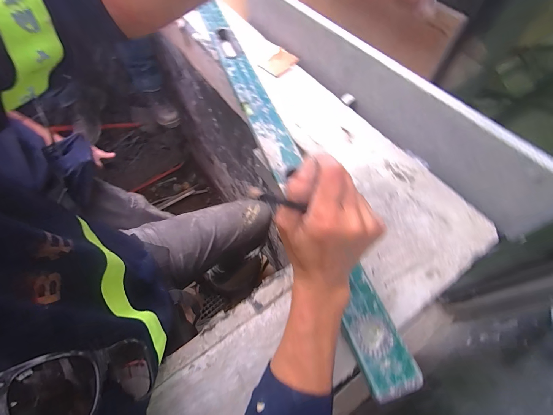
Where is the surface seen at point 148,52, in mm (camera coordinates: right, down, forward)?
(-537, -644, 1117)

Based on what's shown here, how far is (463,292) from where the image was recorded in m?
0.992

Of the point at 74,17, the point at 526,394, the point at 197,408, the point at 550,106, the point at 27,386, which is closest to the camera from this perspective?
the point at 27,386

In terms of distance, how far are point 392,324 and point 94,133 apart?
1.322 meters

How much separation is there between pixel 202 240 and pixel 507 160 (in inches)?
21.99

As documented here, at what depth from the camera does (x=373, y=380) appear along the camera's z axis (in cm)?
30.5

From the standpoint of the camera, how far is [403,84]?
0.470m

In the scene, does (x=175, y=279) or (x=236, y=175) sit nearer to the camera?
(x=175, y=279)

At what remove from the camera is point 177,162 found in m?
1.807

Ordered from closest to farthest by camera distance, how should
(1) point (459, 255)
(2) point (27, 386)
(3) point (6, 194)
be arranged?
(2) point (27, 386) → (3) point (6, 194) → (1) point (459, 255)

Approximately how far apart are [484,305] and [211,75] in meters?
1.157

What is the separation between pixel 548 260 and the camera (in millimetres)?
677

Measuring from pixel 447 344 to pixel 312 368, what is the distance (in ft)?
3.068

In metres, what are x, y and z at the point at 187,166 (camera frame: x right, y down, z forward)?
(-0.617, -0.277, 1.833)

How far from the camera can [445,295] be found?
1088 millimetres

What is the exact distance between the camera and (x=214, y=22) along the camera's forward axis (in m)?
0.702

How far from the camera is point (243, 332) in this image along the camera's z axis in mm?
353

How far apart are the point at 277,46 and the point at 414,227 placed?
52.6 cm

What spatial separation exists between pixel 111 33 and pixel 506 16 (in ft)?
2.771

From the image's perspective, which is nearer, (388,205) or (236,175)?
(388,205)

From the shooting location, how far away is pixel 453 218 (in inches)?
17.46

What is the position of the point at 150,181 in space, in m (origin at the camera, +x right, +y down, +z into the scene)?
(-0.867, -0.172, 1.815)

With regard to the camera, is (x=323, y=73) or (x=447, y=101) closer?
(x=447, y=101)
